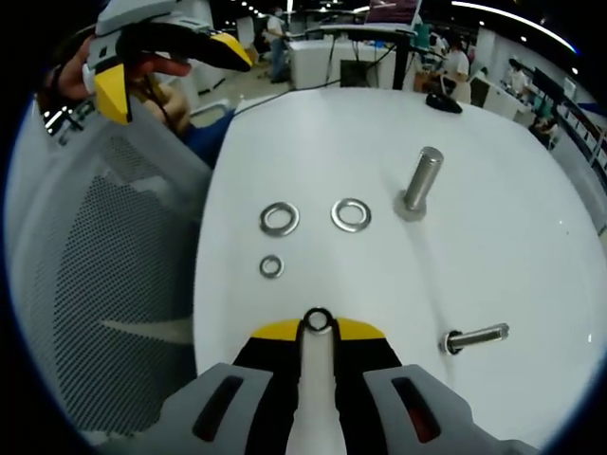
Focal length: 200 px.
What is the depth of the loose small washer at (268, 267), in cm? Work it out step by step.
True size ≈ 2.0 cm
Opposite edges: (259, 267), (284, 267)
Size in the image = 284 - 259 = 25 px
Distance = focal length · true size / size in the image = 200 · 2.0 / 25 = 16.0 cm
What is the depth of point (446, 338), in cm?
10.5
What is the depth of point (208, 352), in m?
0.116
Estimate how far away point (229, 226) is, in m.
0.178
